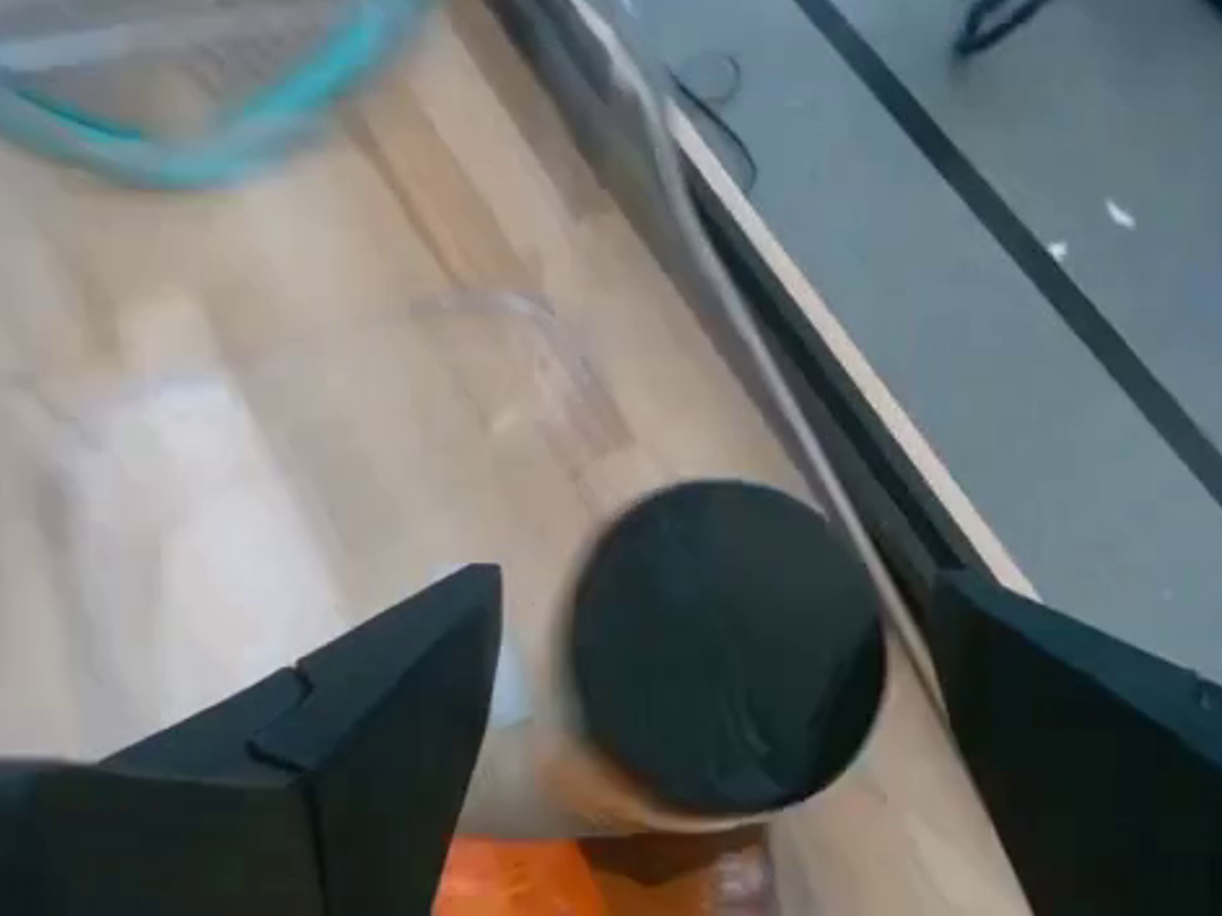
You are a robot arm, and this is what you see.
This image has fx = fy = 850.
The black-capped orange bottle is roughly 4cm across.
The camera sees the black-capped orange bottle at a depth of 11cm.
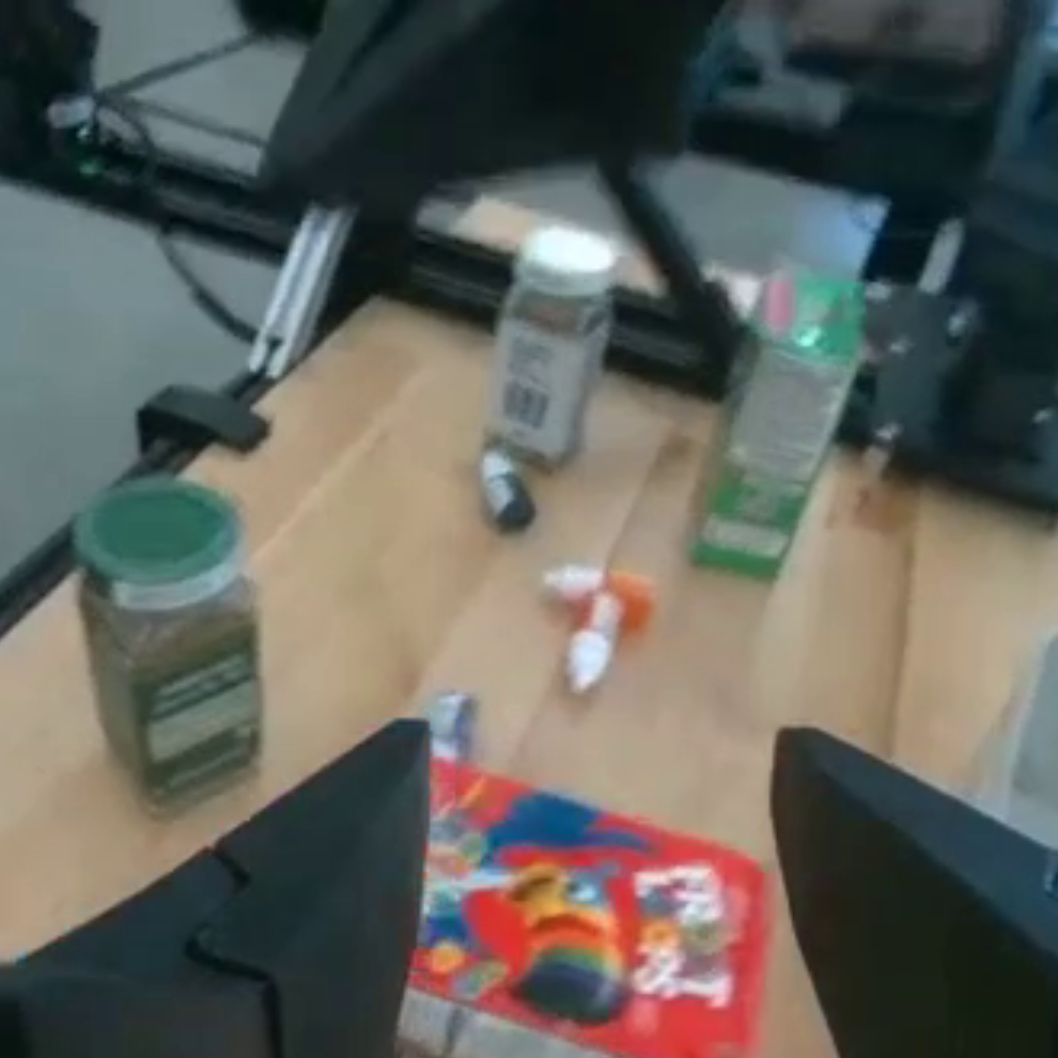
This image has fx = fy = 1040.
The green-lidded oregano jar is roughly 5cm across.
The camera sees the red cereal packet located at x=581, y=931 at a depth of 29cm.
